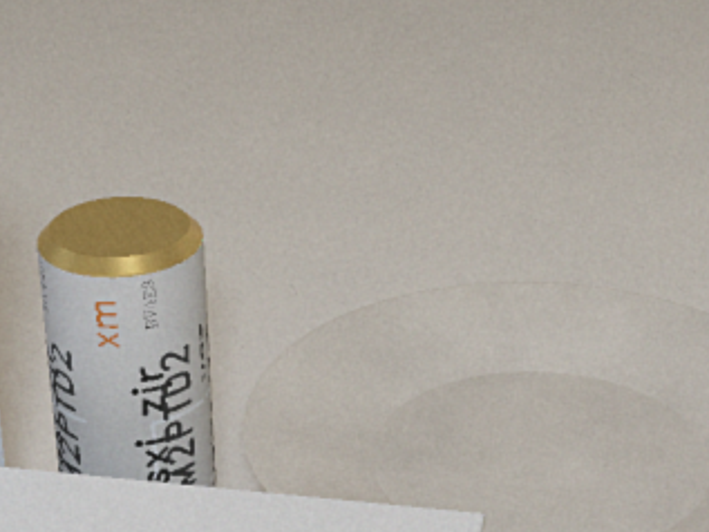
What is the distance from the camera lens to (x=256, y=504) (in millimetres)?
591

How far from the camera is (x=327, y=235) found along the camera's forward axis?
930mm

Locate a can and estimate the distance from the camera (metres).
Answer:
(128, 340), 0.621 metres

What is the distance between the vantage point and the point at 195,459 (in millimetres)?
654

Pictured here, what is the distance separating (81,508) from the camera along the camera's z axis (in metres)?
0.590
